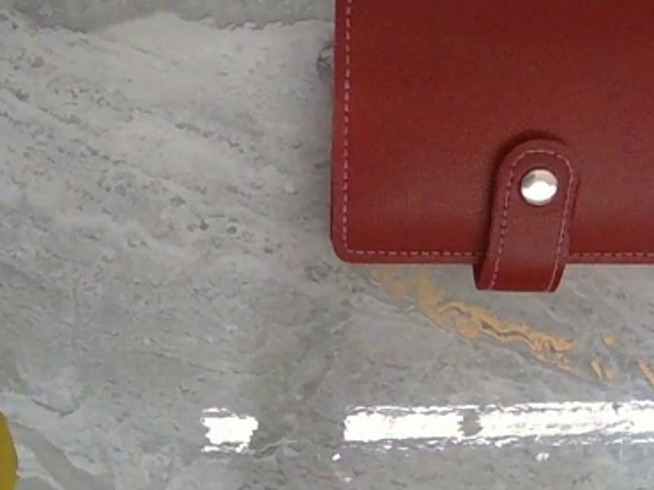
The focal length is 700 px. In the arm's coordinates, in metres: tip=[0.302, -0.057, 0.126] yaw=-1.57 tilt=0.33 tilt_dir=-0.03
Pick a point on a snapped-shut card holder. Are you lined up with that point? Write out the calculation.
Snapped-shut card holder: at (538, 108)
Going straight down, the gripper lands at: (354, 262)
Offset right in the image ≈ 0.047 m
Offset up in the image ≈ 0.044 m
Image right, in the arm's axes = (cos(yaw), sin(yaw)) = (cos(-1.57), sin(-1.57)) = (0.001, -1.000)
Image up, in the arm's axes = (-sin(yaw), cos(yaw)) = (1.000, 0.001)
Move = offset right × image right + offset up × image up = 0.047 × (0.001, -1.000) + 0.044 × (1.000, 0.001) = (0.044, -0.047) m
Target = tip + move = (0.302, -0.057) + (0.044, -0.047) = (0.346, -0.104) m
Length of the move = √(0.044² + (-0.047)²) = 0.064 m
Lined up (within 0.02 m)? 0.064 ≥ 0.02, so no
